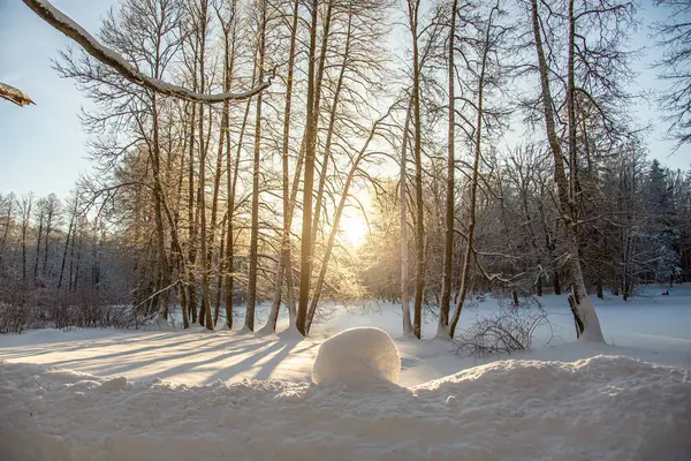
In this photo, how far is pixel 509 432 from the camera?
10.0 feet

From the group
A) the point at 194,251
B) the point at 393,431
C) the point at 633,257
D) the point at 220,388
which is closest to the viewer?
the point at 393,431

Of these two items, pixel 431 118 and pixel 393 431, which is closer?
pixel 393 431

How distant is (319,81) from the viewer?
419 inches

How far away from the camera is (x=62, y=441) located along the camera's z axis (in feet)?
9.40

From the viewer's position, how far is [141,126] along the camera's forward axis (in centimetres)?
1303

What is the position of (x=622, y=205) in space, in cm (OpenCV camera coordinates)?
(1543, -138, 2169)

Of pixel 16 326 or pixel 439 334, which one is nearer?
pixel 439 334

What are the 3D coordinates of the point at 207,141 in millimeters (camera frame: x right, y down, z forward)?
(-4686, -3039, 13258)

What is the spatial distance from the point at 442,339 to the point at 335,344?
6663 mm

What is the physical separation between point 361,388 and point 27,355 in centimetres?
576

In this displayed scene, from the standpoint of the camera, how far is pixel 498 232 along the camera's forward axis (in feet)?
70.3

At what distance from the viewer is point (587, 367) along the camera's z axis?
3961 millimetres

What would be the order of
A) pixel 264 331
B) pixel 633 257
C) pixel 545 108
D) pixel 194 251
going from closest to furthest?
pixel 545 108, pixel 264 331, pixel 194 251, pixel 633 257

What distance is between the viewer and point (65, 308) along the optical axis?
14.5 metres

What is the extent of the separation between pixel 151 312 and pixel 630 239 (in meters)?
29.5

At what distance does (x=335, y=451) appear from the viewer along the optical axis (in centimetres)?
283

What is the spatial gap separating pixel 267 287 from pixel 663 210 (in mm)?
36246

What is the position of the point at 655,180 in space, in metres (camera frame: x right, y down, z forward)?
(31.46, -5.08, 39.47)

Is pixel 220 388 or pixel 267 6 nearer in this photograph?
pixel 220 388

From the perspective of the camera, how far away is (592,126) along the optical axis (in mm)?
9344

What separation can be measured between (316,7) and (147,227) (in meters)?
10.8

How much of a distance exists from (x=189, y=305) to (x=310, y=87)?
10736mm
